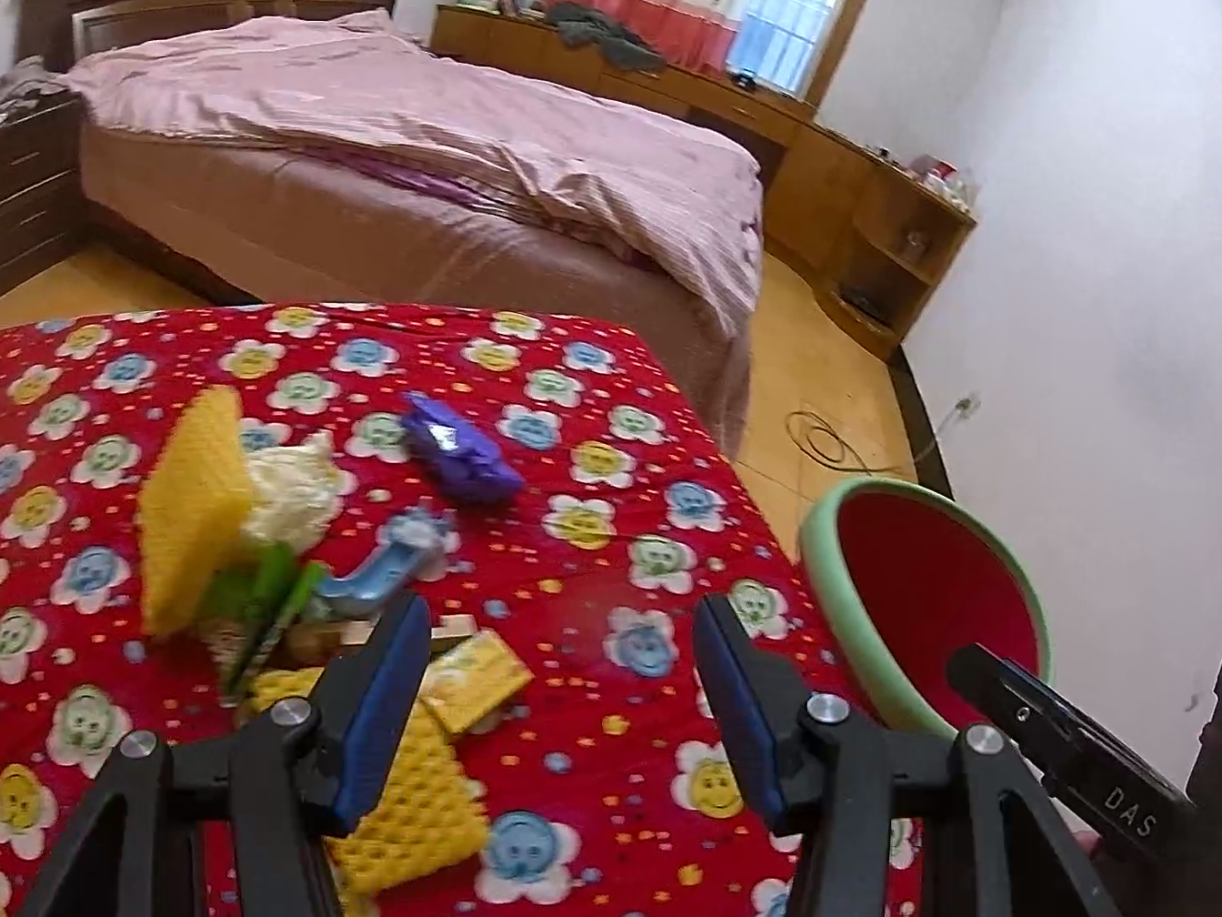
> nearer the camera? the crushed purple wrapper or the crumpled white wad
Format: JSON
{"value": "crumpled white wad"}
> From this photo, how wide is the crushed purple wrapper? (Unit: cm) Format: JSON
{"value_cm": 3.4}
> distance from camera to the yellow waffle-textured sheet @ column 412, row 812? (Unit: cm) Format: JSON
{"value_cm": 14.8}
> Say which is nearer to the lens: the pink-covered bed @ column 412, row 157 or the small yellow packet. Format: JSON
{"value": "small yellow packet"}
